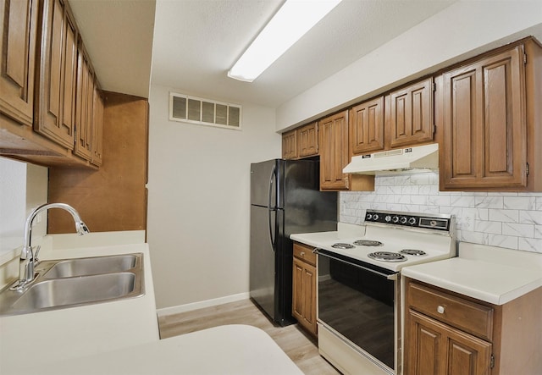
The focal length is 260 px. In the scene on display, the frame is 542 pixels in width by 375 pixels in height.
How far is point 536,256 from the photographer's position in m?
1.47

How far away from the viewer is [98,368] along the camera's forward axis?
1.77ft

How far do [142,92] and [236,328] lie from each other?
1.99 metres

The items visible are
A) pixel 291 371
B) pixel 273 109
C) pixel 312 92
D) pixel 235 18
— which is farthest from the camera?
pixel 273 109

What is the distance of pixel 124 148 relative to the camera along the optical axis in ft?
6.97

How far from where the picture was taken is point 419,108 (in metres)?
1.83

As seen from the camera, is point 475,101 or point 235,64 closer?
point 475,101

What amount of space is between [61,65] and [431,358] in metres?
2.21

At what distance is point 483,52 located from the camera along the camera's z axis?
1499mm

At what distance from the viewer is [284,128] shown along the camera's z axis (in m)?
3.29

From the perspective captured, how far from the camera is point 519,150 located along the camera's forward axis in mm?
1351

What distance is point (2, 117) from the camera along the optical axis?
629 mm

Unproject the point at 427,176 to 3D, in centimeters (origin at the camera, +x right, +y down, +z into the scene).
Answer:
(126, -9, 208)

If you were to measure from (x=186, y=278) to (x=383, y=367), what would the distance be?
2.14 m

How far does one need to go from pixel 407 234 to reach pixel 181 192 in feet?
7.60

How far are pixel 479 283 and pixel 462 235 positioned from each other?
66cm

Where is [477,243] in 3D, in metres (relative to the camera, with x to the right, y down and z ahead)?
(1.41, 0.38, 1.75)

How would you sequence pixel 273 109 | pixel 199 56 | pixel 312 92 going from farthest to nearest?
pixel 273 109
pixel 312 92
pixel 199 56

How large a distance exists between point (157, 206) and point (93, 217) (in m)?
0.80

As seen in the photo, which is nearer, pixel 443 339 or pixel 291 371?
pixel 291 371

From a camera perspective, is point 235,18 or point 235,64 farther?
point 235,64

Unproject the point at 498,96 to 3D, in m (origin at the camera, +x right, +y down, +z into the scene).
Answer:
(1.27, -0.51, 1.43)

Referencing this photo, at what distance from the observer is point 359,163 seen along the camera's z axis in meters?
2.23
